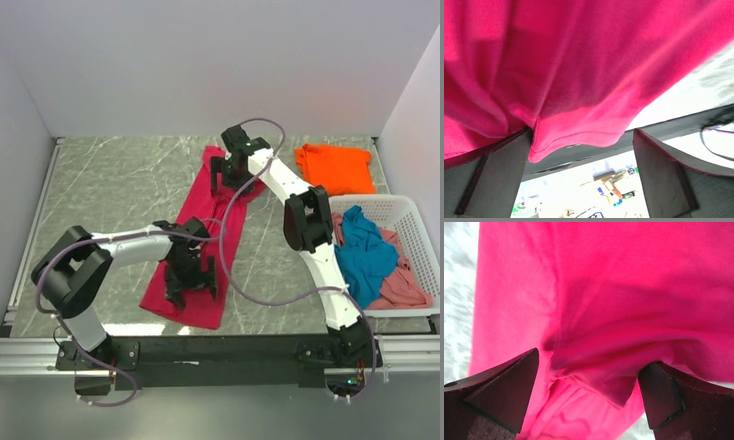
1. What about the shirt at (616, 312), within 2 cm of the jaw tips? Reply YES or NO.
NO
